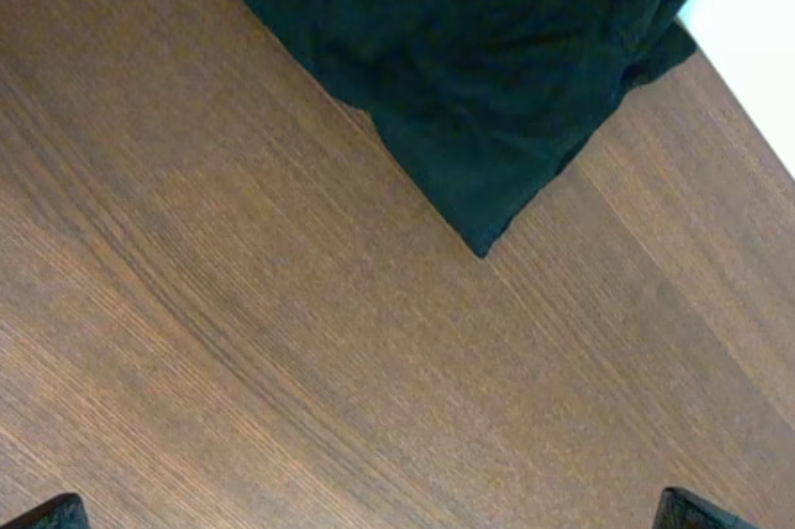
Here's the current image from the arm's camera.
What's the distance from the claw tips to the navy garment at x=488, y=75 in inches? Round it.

about 12 inches

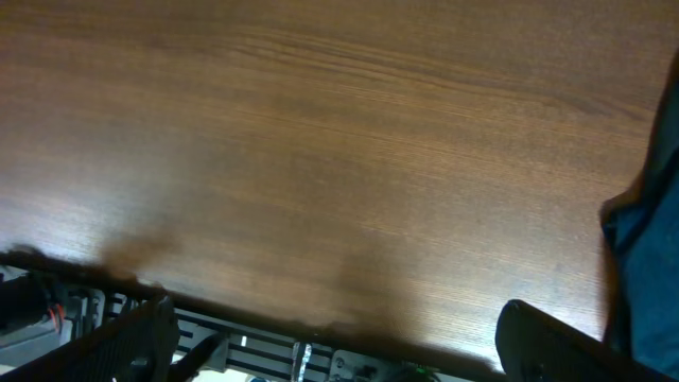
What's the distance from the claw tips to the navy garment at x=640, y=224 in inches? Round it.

about 16 inches

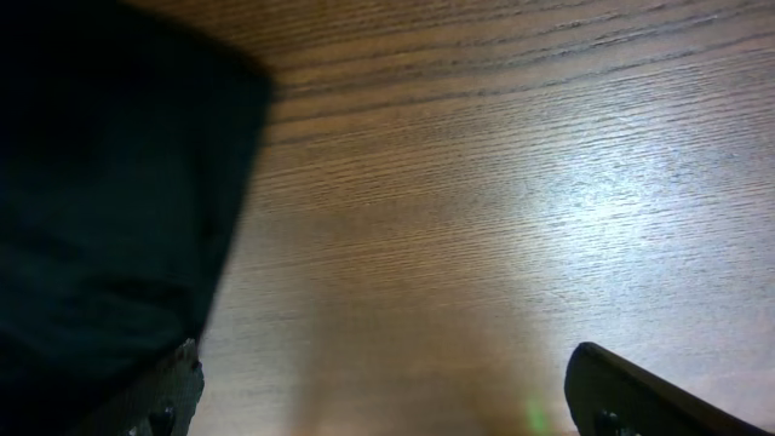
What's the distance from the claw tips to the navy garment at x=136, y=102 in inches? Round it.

about 6 inches

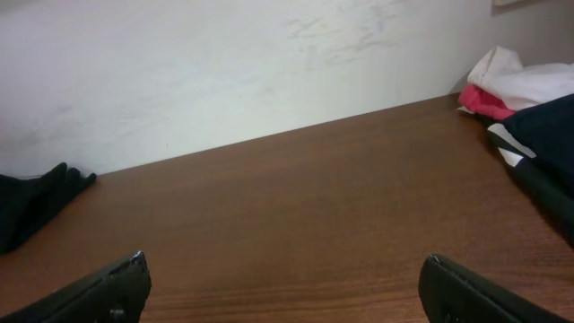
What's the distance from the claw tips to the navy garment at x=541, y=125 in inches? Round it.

about 16 inches

